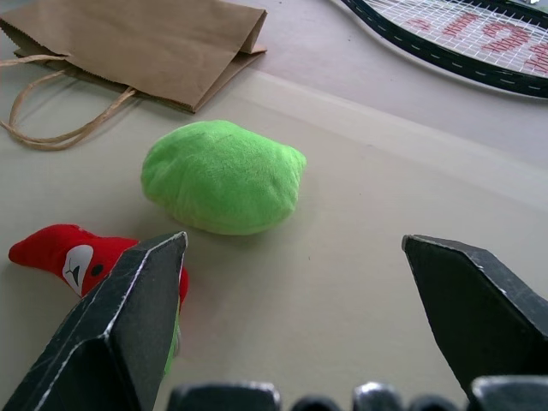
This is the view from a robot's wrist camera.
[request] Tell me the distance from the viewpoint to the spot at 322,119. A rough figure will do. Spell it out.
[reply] Twenty-seven centimetres.
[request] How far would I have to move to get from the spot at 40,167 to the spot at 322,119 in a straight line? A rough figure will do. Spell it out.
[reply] Twenty-one centimetres.
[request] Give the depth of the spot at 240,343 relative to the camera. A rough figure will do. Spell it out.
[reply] Seventeen centimetres.
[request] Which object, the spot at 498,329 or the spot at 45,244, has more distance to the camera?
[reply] The spot at 45,244.
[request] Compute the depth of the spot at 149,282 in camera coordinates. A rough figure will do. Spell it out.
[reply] Seven centimetres.
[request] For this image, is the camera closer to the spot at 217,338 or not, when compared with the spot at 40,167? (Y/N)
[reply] Y.
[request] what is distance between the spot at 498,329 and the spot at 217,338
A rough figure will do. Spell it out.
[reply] Thirteen centimetres.
